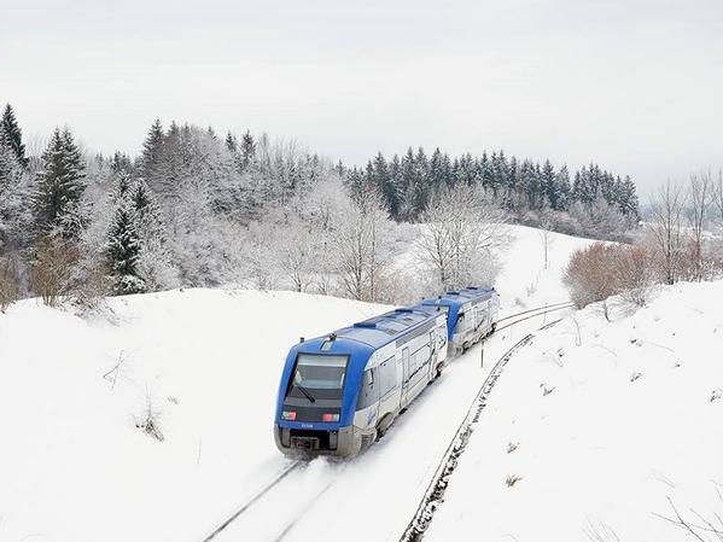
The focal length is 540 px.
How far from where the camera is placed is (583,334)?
2160 cm

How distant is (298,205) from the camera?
244 ft

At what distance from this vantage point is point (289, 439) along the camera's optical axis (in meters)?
11.8

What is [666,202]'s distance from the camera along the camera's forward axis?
3316 cm

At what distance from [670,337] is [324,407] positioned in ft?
25.9

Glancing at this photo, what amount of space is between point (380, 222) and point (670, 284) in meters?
24.0

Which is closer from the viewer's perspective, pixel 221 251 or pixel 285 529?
pixel 285 529

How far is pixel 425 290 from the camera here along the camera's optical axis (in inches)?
1997

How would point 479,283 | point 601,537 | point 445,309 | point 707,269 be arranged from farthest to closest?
point 479,283, point 707,269, point 445,309, point 601,537

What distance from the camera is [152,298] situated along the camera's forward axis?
1840 cm

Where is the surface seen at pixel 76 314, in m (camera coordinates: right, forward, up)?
(-8.26, 14.89, -1.26)

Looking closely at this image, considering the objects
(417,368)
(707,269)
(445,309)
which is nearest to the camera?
(417,368)

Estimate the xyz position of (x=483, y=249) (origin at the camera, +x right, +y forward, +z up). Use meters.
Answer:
(11.16, 50.58, 2.00)

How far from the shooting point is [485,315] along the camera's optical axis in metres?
31.2

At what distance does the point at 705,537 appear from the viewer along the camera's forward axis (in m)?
5.87

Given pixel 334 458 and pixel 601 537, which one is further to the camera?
pixel 334 458

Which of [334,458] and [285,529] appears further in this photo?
[334,458]

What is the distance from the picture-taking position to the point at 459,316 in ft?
83.1

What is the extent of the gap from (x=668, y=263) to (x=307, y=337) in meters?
19.7

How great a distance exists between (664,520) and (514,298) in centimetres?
5751

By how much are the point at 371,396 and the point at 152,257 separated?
104 ft

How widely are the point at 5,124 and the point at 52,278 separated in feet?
209

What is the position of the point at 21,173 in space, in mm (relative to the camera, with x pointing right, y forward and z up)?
(-36623, 54794, 10525)
